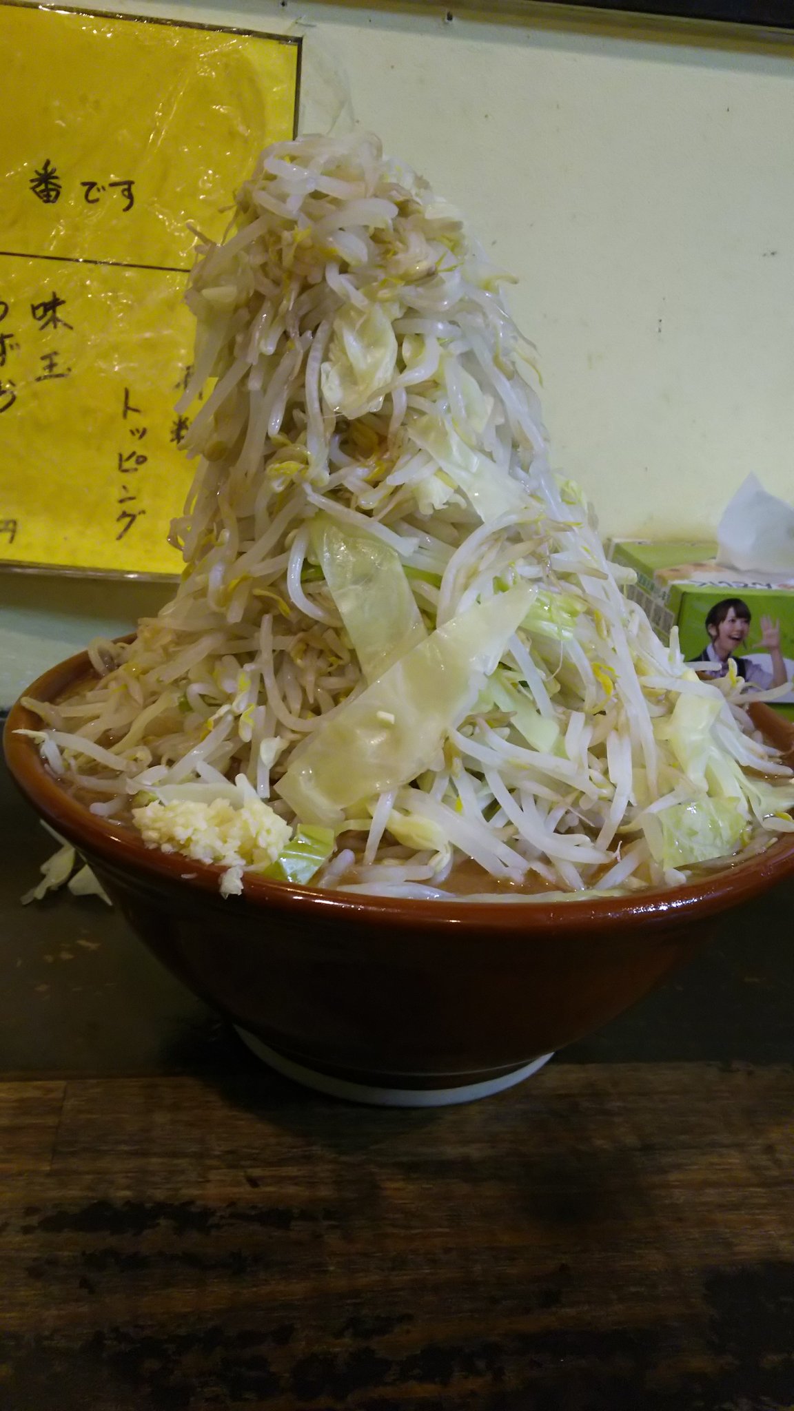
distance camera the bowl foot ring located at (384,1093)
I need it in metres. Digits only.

0.31

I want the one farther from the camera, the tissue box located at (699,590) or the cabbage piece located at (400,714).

tissue box

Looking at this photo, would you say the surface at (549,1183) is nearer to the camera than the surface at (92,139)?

Yes

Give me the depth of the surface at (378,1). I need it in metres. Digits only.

0.47

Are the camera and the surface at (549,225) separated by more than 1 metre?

No

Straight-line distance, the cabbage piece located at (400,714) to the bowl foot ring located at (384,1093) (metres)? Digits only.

0.11

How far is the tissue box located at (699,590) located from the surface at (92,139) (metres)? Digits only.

0.32

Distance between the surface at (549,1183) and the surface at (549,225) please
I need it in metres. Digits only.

0.41

